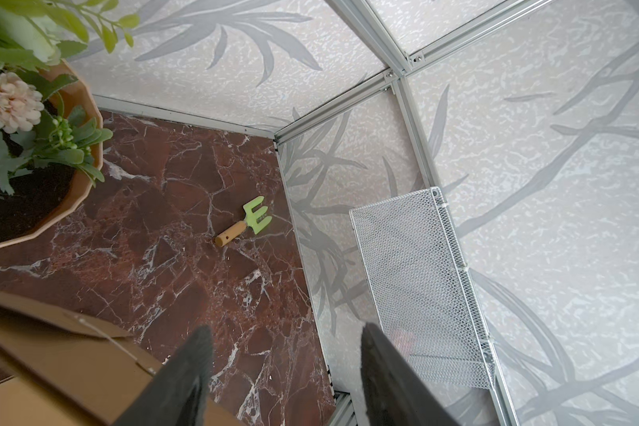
the flower pot at [76, 93] distance along gripper axis: 21 cm
vertical aim offset for the flower pot at [76, 93], gripper frame: up by 5 cm
the flower pot at [76, 93] lateral displacement: left by 20 cm
